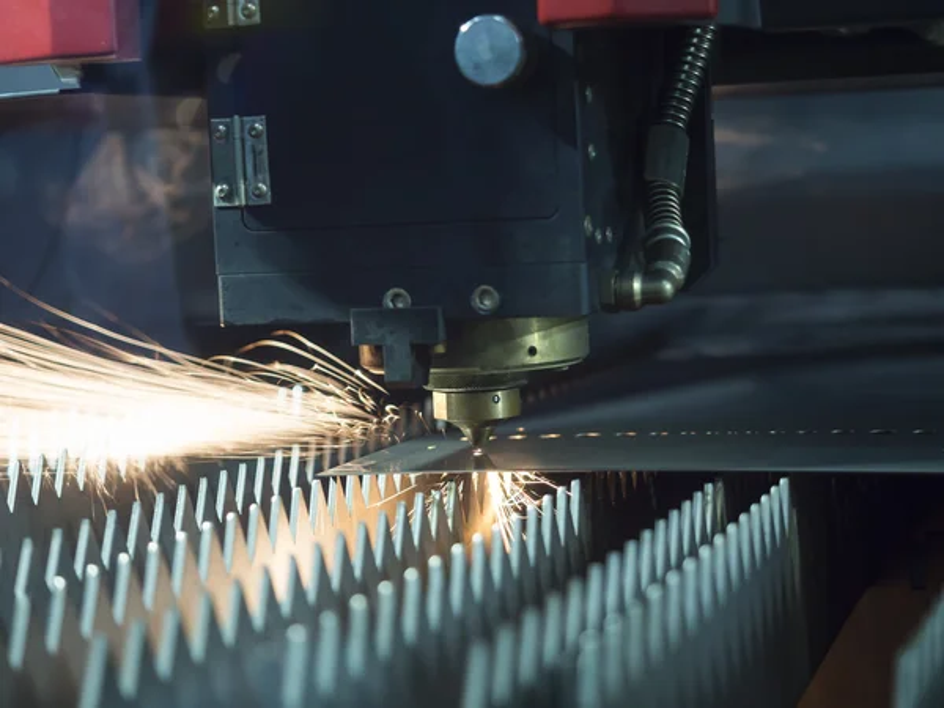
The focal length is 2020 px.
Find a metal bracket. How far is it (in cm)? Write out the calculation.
Pixel: (400, 339)
Endpoints: (351, 315), (427, 357)
Size in pixels = sqrt((427 - 351)^2 + (357 - 315)^2) = 87 px
Physical size: about 3.9 cm
Distance from the camera = focal length * physical size / size in pixels = 2020 * 3.9 / 87 = 90.6 cm
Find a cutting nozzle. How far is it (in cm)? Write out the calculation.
Pixel: (477, 411)
Endpoints: (433, 413), (519, 409)
Size in pixels = sqrt((519 - 433)^2 + (413 - 409)^2) = 86 px
Physical size: about 4.2 cm
Distance from the camera = focal length * physical size / size in pixels = 2020 * 4.2 / 86 = 98.7 cm
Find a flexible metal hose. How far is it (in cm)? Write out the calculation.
Pixel: (666, 191)
Endpoints: (647, 304), (697, 27)
Size in pixels = sqrt((697 - 647)^2 + (304 - 27)^2) = 281 px
Physical size: about 12.9 cm
Distance from the camera = focal length * physical size / size in pixels = 2020 * 12.9 / 281 = 92.7 cm
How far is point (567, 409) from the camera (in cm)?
122.9
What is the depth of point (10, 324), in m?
1.260
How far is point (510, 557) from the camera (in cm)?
93.4
